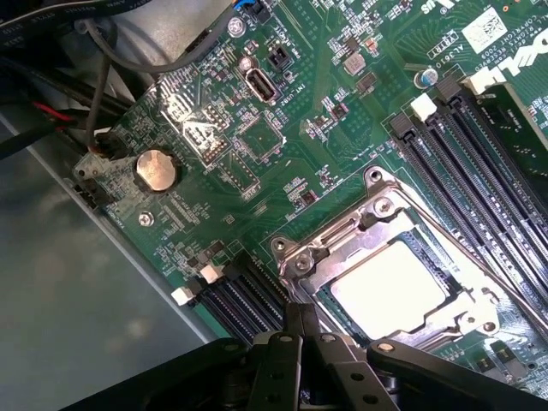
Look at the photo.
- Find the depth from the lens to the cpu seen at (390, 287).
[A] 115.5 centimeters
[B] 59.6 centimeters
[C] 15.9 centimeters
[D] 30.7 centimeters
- C
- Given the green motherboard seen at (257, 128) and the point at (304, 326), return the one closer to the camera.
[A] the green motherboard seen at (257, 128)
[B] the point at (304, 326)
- B
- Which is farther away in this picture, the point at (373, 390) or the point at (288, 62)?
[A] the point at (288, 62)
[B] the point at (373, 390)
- A
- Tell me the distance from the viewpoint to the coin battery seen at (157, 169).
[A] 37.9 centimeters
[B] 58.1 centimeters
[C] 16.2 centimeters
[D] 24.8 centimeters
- C
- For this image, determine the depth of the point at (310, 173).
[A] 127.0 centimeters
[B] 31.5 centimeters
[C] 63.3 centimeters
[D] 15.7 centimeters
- D
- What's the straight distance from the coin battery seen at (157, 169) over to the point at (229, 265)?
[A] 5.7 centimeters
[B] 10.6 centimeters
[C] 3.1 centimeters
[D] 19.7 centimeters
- A
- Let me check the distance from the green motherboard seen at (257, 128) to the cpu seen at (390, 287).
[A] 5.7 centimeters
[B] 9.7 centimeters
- B
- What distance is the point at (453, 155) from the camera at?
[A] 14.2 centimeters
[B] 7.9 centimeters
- A
